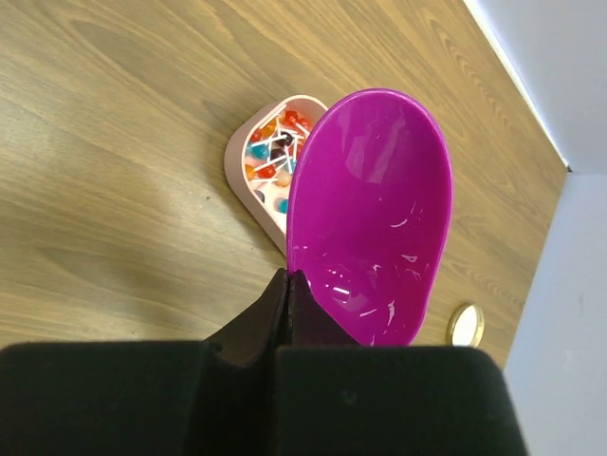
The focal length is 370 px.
depth of the spot at x=553, y=268
(in centimetres)
72.3
depth of the spot at x=229, y=355
(in centimetres)
7.0
depth of the spot at x=572, y=179
(in centimetres)
76.5
depth of the spot at x=283, y=26
(in centimetres)
32.8
depth of the spot at x=124, y=237
(in centimetres)
27.5
